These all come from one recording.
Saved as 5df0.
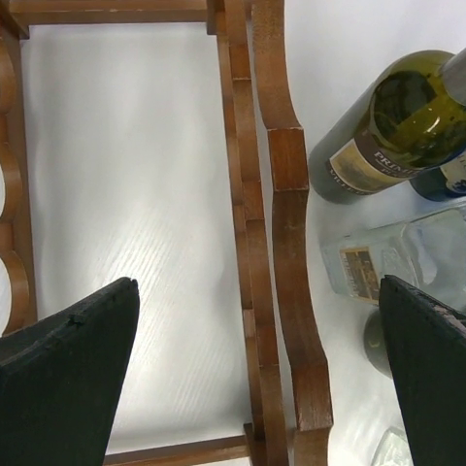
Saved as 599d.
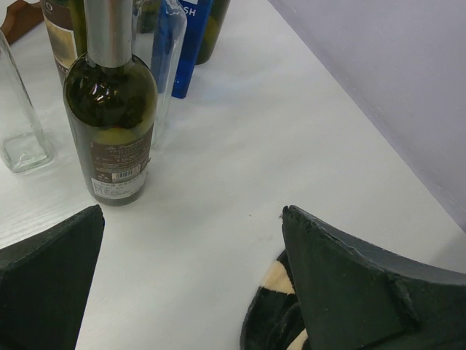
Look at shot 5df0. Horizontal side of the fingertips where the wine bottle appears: right
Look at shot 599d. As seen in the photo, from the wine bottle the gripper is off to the right.
